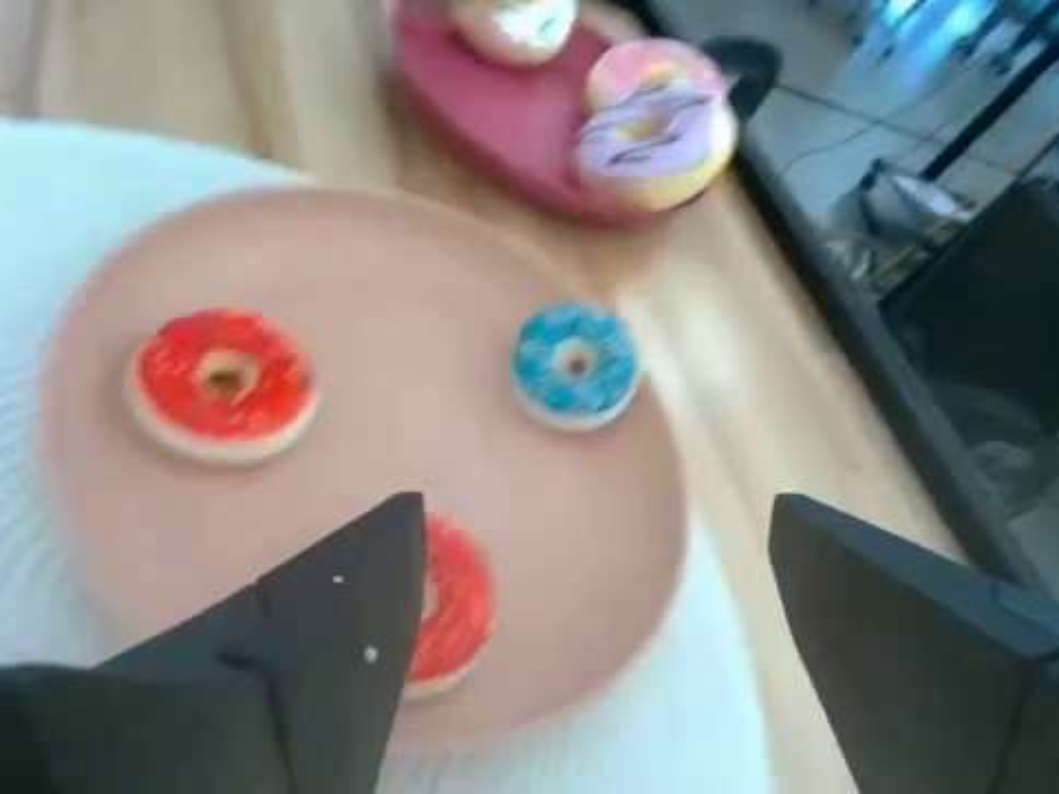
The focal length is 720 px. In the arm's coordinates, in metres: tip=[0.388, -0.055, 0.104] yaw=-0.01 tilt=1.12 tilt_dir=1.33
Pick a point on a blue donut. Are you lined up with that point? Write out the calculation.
Blue donut: pixel (576, 356)
Spot straight below the gripper: (426, 706)
Offset right in the image ≈ 0.040 m
Offset up in the image ≈ 0.125 m
Image right, in the arm's axes = (cos(yaw), sin(yaw)) = (cos(-0.01), sin(-0.01)) = (1.000, -0.010)
Image up, in the arm's axes = (-sin(yaw), cos(yaw)) = (0.010, 1.000)
Move = offset right · image right + offset up · image up = 0.040 · (1.000, -0.010) + 0.125 · (0.010, 1.000) = (0.041, 0.125) m
Goal = tip + move = (0.388, -0.055) + (0.041, 0.125) = (0.429, 0.070) m
Distance to move = √(0.041² + 0.125²) = 0.132 m
Lined up (within 0.02 m)? 0.132 ≥ 0.02, so no
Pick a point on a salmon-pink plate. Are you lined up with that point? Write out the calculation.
Salmon-pink plate: pixel (404, 294)
Spot straight below the gripper: (426, 706)
Offset right in the image ≈ -0.021 m
Offset up in the image ≈ 0.148 m
Image right, in the arm's axes = (cos(yaw), sin(yaw)) = (cos(-0.01), sin(-0.01)) = (1.000, -0.010)
Image up, in the arm's axes = (-sin(yaw), cos(yaw)) = (0.010, 1.000)
Move = offset right · image right + offset up · image up = -0.021 · (1.000, -0.010) + 0.148 · (0.010, 1.000) = (-0.020, 0.148) m
Goal = tip + move = (0.388, -0.055) + (-0.020, 0.148) = (0.368, 0.093) m
Distance to move = √((-0.020)² + 0.148²) = 0.149 m
Lined up (within 0.02 m)? 0.149 ≥ 0.02, so no
